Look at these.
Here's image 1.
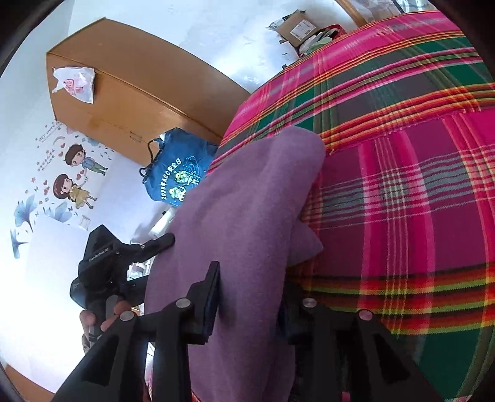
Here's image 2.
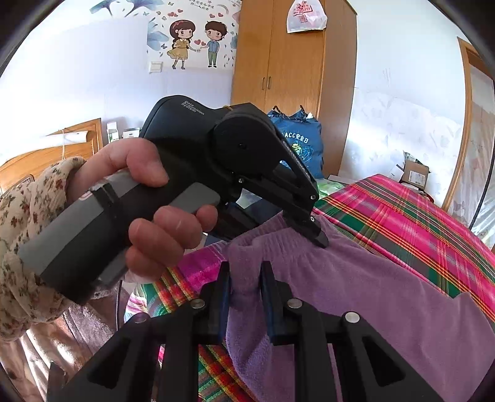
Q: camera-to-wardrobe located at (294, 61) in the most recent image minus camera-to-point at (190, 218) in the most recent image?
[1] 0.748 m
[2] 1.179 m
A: 1
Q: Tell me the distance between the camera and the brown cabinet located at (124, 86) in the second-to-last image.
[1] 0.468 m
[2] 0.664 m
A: 2
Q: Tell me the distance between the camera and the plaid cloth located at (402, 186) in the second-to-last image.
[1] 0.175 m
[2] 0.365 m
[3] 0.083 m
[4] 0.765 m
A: 3
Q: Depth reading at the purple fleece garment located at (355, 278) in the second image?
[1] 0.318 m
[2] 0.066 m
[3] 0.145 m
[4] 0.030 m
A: 3
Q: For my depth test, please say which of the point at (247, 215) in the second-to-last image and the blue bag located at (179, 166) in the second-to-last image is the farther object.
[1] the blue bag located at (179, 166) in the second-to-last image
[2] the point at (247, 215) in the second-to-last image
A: 1
